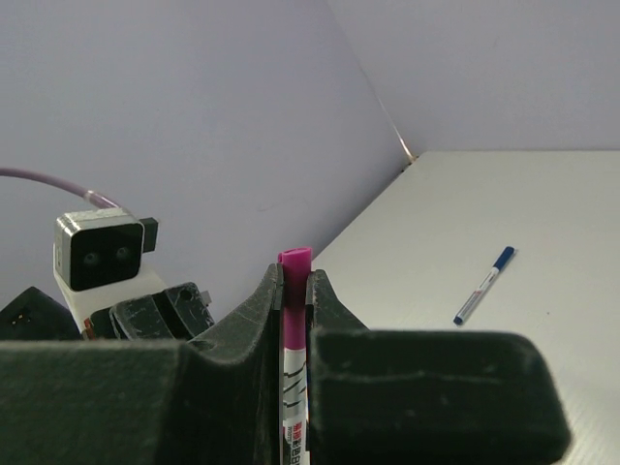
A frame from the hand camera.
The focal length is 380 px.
Tell me the distance between the surface at (565, 106) and the surface at (334, 123). I need it in centimetres. Answer in JSON. Answer: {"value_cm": 44.0}
the depth at the surface at (138, 117)? I need it in centimetres. Answer in JSON. Answer: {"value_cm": 65.4}
What depth does the camera see the surface at (517, 227) at? I need it in centimetres. Answer in JSON. Answer: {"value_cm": 57.6}
So how far away from us is the surface at (385, 171) in this picture? I need it in centimetres. Answer in JSON. Answer: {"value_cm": 95.2}
how far away is the surface at (334, 123) from the camera in this shot
I need it in centimetres. Answer in JSON. Answer: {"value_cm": 85.5}
Let me know whether the surface at (350, 298) is farther from the camera than 100 cm. Answer in JSON. Answer: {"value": false}
